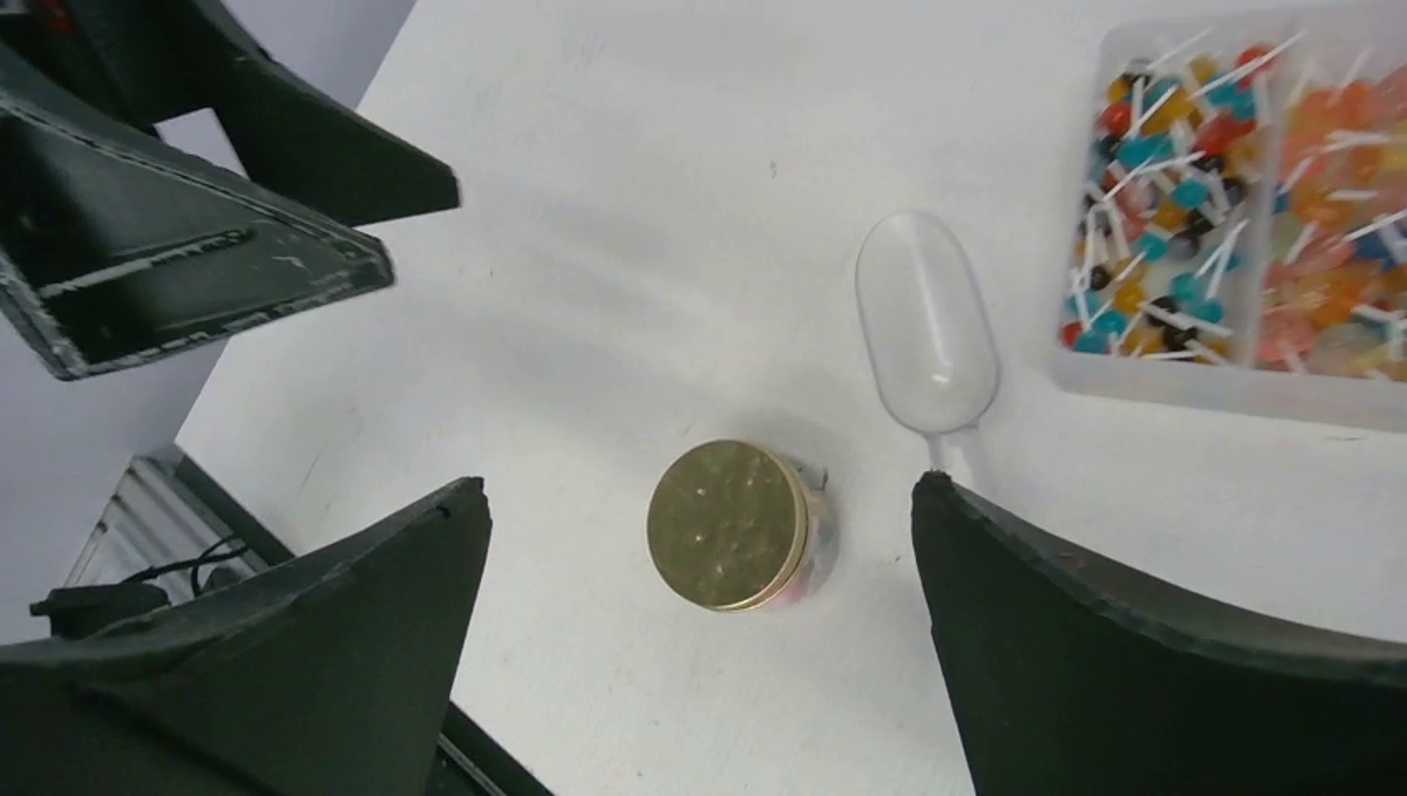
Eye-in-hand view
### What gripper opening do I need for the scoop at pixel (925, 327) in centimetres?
It measures about 7 cm.

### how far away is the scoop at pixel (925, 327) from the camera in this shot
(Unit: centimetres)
It's roughly 40 cm from the lens.

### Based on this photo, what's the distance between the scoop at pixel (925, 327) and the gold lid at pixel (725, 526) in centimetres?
Roughly 16 cm.

